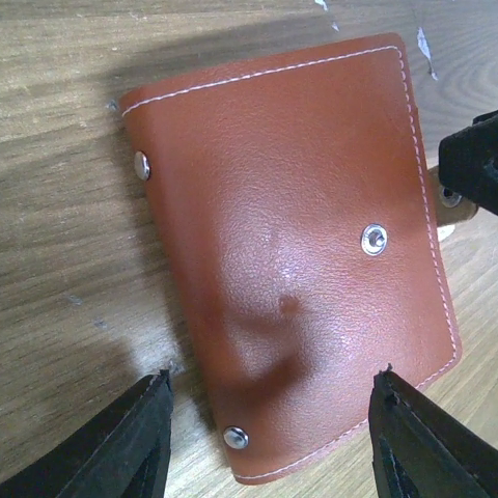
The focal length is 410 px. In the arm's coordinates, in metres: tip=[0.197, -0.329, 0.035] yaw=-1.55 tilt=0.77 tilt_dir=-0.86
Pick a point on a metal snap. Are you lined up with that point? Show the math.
Metal snap: at (374, 238)
Spot straight below the gripper: (249, 390)
Offset right in the picture ≈ 0.035 m
Offset up in the picture ≈ 0.038 m
Picture right, in the arm's axes = (cos(yaw), sin(yaw)) = (cos(-1.55), sin(-1.55)) = (0.021, -1.000)
Picture up, in the arm's axes = (-sin(yaw), cos(yaw)) = (1.000, 0.021)
Move = offset right · picture right + offset up · picture up = 0.035 · (0.021, -1.000) + 0.038 · (1.000, 0.021) = (0.039, -0.034) m
New position = tip + move = (0.197, -0.329) + (0.039, -0.034) = (0.236, -0.363) m
Length of the move = √(0.039² + (-0.034)²) = 0.052 m
Lined up (within 0.02 m)? 0.052 ≥ 0.02, so no
